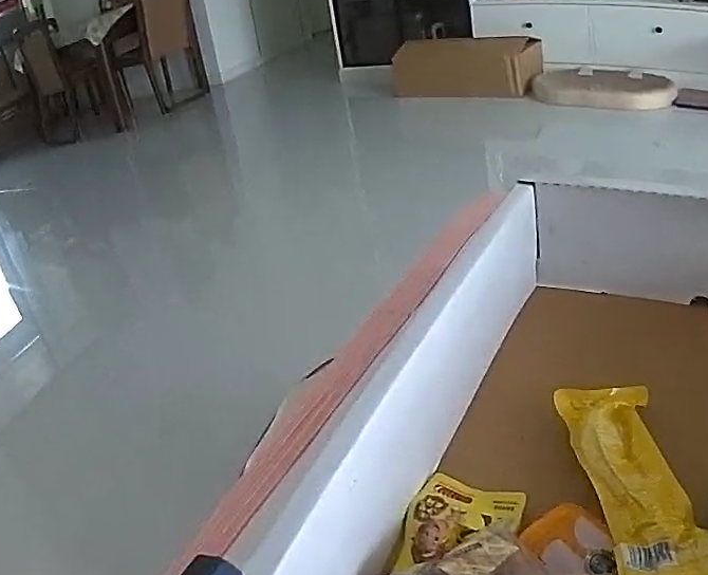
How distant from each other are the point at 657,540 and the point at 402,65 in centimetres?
290.4

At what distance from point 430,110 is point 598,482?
2649 mm

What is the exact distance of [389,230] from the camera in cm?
197.7

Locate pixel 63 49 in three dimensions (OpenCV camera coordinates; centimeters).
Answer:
(-200.2, -159.5, 384.7)

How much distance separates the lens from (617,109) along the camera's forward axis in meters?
2.43

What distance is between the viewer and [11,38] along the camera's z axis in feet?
13.33

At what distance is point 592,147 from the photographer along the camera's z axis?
7.133 feet

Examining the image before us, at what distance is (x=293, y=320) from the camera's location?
5.572 ft

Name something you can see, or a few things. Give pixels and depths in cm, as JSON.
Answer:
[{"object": "yellow packet", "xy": [639, 481], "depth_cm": 32.6}]

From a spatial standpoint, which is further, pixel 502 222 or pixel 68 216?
pixel 68 216

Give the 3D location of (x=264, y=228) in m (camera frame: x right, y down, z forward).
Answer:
(-0.306, -0.199, 2.191)

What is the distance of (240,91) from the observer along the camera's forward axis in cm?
389.4

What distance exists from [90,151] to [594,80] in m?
2.86

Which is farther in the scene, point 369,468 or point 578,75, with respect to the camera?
point 578,75

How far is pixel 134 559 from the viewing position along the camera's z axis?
1180mm

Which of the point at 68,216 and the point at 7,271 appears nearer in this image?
the point at 7,271

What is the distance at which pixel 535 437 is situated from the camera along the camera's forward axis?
1.320ft

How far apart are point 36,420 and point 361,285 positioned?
0.99 meters
